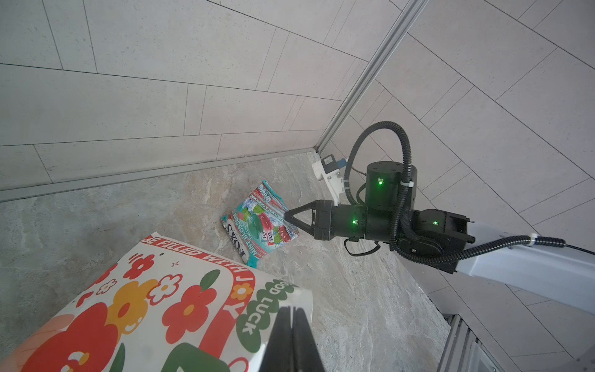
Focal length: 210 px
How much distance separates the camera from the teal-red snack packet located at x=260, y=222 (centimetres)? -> Approximately 46.6cm
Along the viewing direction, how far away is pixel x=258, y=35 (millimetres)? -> Approximately 418mm
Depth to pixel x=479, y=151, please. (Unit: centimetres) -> Approximately 56.3cm
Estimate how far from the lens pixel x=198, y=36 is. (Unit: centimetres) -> Approximately 36.2cm
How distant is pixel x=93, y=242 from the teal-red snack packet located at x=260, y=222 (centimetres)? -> Approximately 29.5cm
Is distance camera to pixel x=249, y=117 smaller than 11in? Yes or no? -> No
